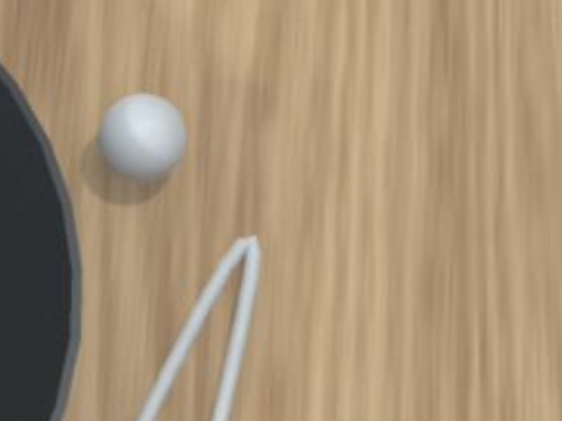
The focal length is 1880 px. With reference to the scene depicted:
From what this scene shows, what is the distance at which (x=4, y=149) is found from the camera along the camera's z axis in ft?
1.84

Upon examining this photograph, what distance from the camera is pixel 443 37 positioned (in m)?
0.64

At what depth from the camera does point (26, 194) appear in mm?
557

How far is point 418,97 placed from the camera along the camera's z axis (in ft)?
2.07

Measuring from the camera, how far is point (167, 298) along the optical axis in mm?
589
